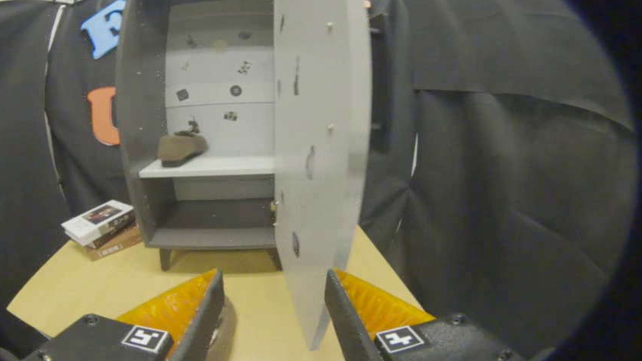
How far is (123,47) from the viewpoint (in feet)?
1.082

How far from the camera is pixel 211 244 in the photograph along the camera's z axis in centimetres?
54.9

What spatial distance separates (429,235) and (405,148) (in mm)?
535

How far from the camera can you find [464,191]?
0.953 metres

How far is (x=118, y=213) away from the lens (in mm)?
628

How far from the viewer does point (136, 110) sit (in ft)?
1.471

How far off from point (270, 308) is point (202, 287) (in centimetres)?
47.1

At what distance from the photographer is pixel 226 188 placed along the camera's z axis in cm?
80.7

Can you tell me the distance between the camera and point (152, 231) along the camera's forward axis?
54.1 centimetres

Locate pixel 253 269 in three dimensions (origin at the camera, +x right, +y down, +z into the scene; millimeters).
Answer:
(-183, 300, 649)

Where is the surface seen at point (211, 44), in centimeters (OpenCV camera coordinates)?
(-32.6, -50.9, 61.4)

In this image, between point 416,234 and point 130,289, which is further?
point 416,234

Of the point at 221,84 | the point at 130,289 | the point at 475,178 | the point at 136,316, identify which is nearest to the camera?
the point at 136,316

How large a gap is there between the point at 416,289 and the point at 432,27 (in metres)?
1.572

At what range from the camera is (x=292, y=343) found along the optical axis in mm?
388

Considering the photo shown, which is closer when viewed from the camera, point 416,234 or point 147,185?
point 147,185

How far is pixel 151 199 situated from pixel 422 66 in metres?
1.307

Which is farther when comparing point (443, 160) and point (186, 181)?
point (443, 160)

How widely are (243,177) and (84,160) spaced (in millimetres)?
794

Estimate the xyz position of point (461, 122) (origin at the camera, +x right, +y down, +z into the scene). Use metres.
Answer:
(0.627, -0.274, 0.912)

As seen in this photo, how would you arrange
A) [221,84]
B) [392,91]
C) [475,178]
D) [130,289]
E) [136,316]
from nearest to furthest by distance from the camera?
[136,316], [130,289], [221,84], [475,178], [392,91]

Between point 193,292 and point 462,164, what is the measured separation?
1.106 metres

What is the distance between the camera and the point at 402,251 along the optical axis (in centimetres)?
137.9
